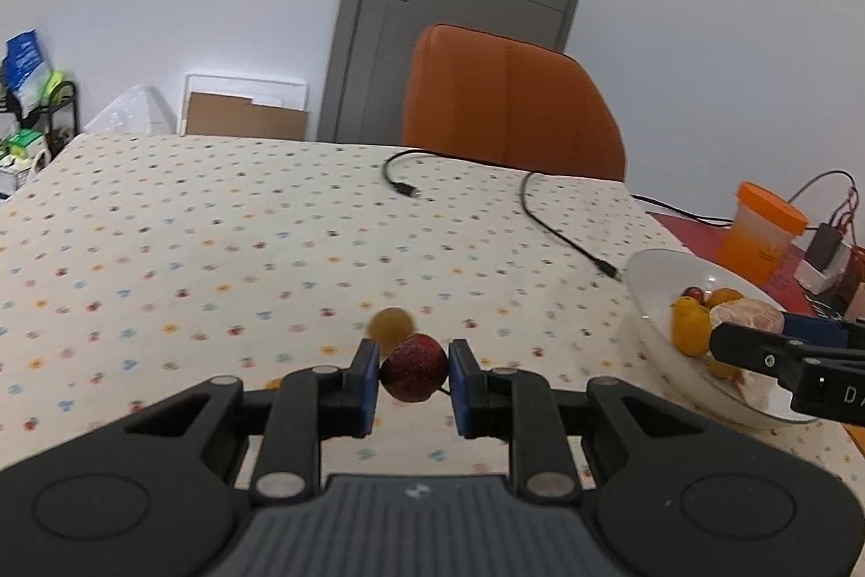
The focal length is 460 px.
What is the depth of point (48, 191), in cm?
29.8
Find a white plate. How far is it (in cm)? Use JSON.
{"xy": [657, 276], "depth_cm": 34.9}
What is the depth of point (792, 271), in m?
0.55
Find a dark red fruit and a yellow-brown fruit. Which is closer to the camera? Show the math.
Dark red fruit: at (416, 368), depth ≈ 13.7 cm
Yellow-brown fruit: at (391, 326), depth ≈ 24.3 cm
Depths: 13.7 < 24.3
Closer: dark red fruit
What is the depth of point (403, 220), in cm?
38.7
